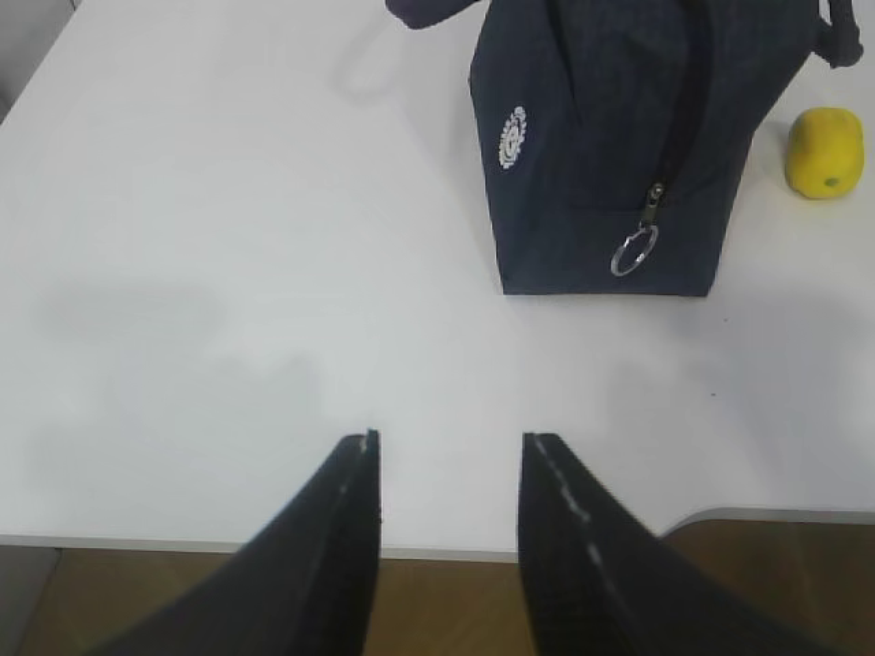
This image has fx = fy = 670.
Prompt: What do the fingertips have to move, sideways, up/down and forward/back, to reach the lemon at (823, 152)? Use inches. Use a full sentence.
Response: To land the fingertips on the lemon at (823, 152), translate the gripper 9.8 in to the right, 0.4 in up and 14.0 in forward.

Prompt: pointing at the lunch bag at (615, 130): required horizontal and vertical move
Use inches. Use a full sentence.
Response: To center the lunch bag at (615, 130) on the tool axis, the gripper moves 3.3 in to the right and 1.5 in up.

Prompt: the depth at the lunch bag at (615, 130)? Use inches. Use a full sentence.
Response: The depth of the lunch bag at (615, 130) is 13.0 in.

